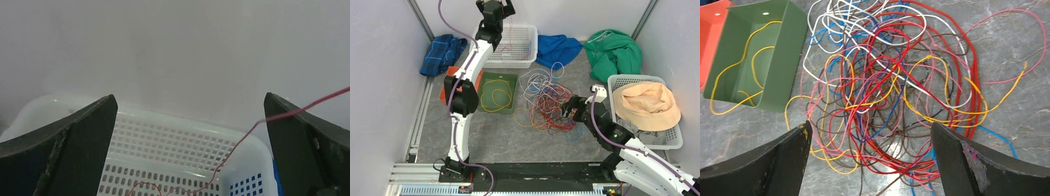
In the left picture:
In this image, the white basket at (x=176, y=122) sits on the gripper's left.
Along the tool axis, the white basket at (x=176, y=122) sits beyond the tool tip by 9.8 cm.
